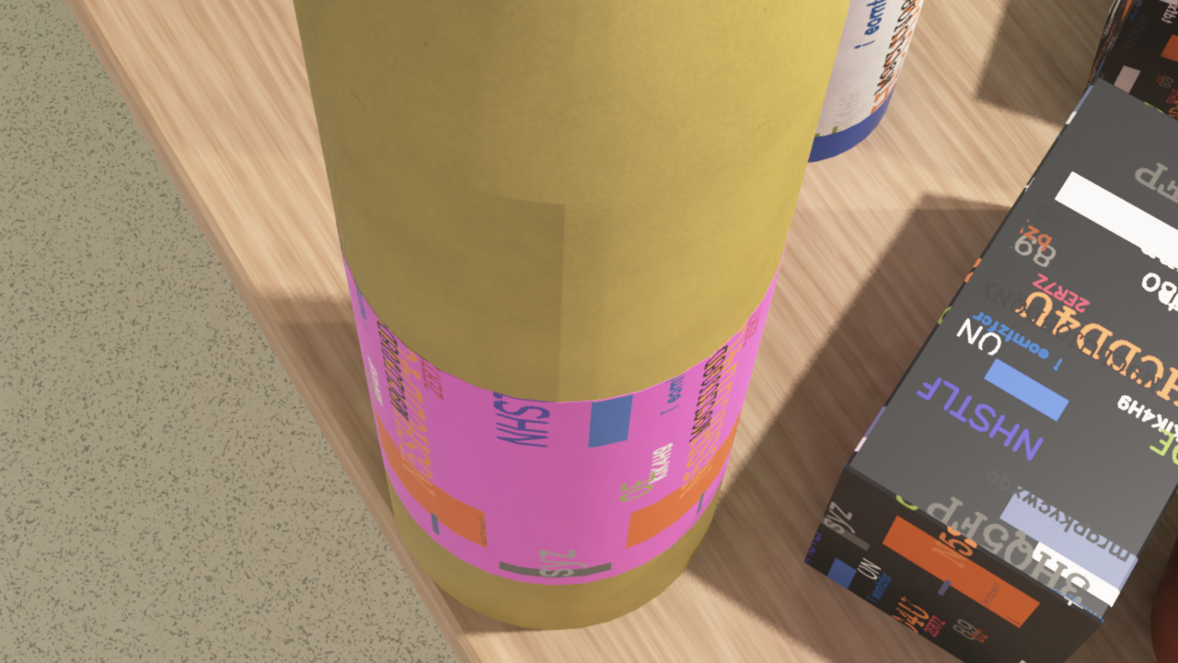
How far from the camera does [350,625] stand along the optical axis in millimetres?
1256

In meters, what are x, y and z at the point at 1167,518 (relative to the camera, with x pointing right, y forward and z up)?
(0.153, 0.515, -0.050)

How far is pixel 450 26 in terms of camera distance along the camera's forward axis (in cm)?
27.3

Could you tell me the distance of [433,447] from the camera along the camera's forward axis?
1.322 feet

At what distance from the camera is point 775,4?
282 mm

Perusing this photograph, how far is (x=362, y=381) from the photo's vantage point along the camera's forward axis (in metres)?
0.525

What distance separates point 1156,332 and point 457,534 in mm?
170

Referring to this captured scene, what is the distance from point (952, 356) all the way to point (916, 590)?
62 millimetres

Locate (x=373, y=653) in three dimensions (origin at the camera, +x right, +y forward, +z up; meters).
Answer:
(-0.139, 1.249, -0.207)

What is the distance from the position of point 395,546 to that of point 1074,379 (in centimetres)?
18.6

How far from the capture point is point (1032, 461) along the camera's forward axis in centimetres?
44.3

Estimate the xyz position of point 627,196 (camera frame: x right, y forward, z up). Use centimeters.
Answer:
(0.6, 28.7, 2.0)

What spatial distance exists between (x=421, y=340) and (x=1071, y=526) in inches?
6.61

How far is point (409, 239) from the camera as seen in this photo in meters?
0.315

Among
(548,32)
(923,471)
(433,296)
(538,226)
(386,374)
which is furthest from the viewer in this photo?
(923,471)

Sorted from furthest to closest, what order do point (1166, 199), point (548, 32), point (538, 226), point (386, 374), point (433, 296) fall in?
point (1166, 199) → point (386, 374) → point (433, 296) → point (538, 226) → point (548, 32)

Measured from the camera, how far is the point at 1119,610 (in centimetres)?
50.5

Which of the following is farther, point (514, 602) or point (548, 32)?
point (514, 602)

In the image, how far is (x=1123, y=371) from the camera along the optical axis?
1.486ft

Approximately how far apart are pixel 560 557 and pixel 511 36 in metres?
0.195

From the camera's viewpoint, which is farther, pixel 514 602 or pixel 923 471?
pixel 514 602

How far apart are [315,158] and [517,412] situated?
21.0 cm
